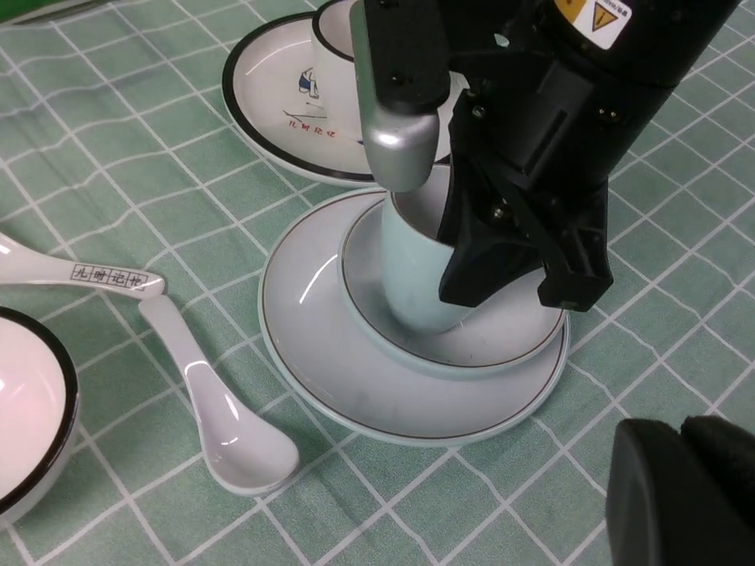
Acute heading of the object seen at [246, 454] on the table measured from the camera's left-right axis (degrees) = 50 degrees
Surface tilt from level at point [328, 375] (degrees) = 22 degrees
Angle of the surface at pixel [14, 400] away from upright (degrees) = 51 degrees
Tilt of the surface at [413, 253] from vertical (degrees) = 0 degrees
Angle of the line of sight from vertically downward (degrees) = 38 degrees
